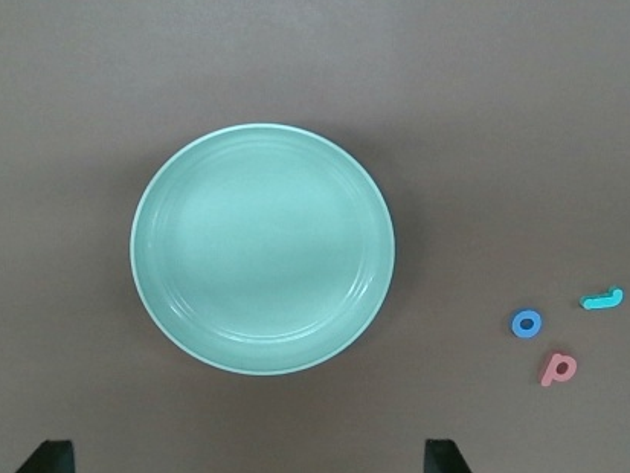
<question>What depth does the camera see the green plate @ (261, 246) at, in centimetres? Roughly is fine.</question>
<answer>approx. 46 centimetres</answer>
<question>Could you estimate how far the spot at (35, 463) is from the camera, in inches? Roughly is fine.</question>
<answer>approx. 5 inches</answer>
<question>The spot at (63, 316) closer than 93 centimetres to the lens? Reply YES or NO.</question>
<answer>YES</answer>
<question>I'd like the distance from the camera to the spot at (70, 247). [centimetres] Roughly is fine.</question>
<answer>approx. 45 centimetres</answer>
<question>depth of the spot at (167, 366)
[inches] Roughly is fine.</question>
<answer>approx. 19 inches</answer>
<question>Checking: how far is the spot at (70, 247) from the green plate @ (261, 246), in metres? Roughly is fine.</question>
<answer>approx. 0.15 metres</answer>
